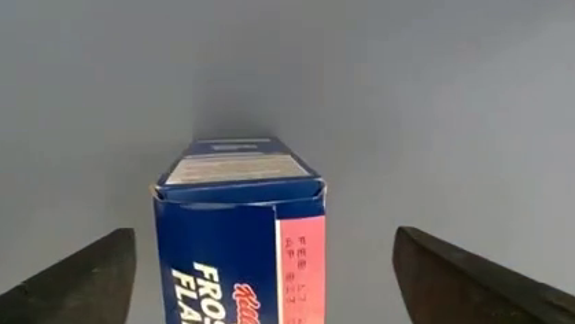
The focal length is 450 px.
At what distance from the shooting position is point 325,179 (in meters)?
0.24

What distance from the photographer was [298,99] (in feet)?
0.77

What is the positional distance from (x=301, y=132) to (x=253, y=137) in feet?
0.08

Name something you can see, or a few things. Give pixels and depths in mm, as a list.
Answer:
- blue cereal box (240,282): 106 mm

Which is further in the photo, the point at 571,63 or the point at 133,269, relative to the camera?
the point at 571,63

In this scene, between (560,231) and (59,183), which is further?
(560,231)

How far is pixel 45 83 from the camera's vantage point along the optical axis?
214 millimetres

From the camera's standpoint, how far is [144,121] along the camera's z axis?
22.5 centimetres

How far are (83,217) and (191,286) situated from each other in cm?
15.0

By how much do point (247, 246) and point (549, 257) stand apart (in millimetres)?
230

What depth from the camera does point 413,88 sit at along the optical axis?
0.24 meters

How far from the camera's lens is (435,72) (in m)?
0.24

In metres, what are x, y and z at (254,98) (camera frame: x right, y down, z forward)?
(-0.018, -0.033, 0.231)

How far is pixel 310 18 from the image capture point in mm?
227

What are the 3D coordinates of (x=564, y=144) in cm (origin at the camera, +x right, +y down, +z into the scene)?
(14.8, -0.9, 25.7)

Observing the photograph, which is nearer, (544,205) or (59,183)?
(59,183)

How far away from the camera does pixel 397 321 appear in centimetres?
26.3
